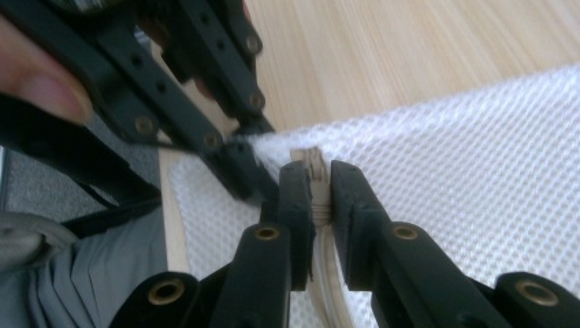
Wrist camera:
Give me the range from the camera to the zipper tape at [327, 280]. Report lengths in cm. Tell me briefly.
12cm, roughly.

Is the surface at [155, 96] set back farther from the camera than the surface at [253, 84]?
Nope.

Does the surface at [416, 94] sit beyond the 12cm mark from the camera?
Yep.

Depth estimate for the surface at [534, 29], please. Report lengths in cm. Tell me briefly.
About 18cm from the camera.

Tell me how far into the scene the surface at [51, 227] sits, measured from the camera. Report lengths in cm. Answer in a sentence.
I'd say 30cm.

